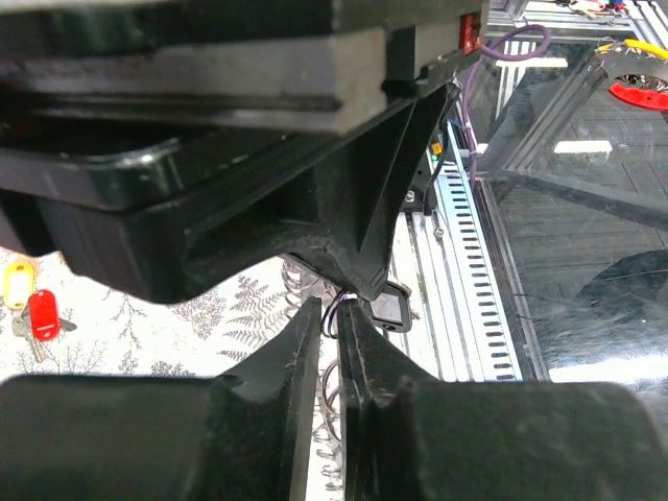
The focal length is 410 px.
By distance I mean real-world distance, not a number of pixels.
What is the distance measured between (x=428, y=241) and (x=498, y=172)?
0.150 metres

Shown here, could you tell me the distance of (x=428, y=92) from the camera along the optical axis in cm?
7.1

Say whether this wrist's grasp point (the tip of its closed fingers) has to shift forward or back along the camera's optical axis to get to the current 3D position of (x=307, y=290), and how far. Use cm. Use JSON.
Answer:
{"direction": "forward", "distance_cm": 27.4}

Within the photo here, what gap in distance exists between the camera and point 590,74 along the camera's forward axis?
628mm

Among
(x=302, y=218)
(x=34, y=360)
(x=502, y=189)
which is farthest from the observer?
(x=502, y=189)

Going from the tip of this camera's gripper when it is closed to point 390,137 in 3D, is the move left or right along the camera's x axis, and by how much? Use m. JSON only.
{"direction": "right", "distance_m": 0.017}

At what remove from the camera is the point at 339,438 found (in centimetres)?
36.1

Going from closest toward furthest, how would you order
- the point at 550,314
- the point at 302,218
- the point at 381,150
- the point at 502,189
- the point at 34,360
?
the point at 302,218
the point at 381,150
the point at 34,360
the point at 550,314
the point at 502,189

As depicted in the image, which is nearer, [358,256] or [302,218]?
[302,218]

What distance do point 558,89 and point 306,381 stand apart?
2.246 feet

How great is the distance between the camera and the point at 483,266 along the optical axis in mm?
455

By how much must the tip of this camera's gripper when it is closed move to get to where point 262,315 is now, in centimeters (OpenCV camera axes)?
(-7.0, 4.1, 25.6)

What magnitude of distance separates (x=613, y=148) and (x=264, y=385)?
65.7 centimetres

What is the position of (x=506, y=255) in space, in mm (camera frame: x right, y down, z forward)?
(196, -1, 465)

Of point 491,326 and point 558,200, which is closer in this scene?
point 491,326

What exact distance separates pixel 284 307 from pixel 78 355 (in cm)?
19.4

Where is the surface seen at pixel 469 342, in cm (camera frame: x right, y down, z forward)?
(13.5, 8.9, 41.3)

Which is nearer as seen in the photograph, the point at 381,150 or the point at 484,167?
the point at 381,150

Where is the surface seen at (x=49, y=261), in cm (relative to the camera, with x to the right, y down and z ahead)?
(-29.2, 0.6, 40.9)

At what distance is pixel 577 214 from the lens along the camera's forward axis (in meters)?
0.503

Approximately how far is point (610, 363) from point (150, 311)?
18.58 inches

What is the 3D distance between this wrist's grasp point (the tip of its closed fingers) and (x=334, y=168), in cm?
6.6

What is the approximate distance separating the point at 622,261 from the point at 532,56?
0.349 metres

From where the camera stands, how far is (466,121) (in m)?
0.552

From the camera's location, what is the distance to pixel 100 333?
15.01 inches

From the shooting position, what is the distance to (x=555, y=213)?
500 mm

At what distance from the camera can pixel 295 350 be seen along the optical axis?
0.303ft
